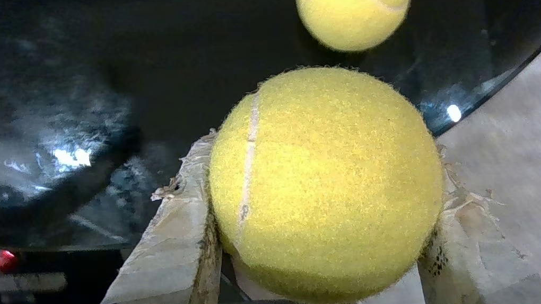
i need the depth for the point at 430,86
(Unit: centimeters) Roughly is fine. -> about 25 centimeters
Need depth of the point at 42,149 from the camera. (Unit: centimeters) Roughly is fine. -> about 25 centimeters
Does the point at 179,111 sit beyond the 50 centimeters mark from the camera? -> no
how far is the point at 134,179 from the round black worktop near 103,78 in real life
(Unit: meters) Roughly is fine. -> about 0.08 meters
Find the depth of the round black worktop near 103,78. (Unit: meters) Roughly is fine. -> about 0.25 meters
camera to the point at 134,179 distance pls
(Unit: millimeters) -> about 251 millimeters
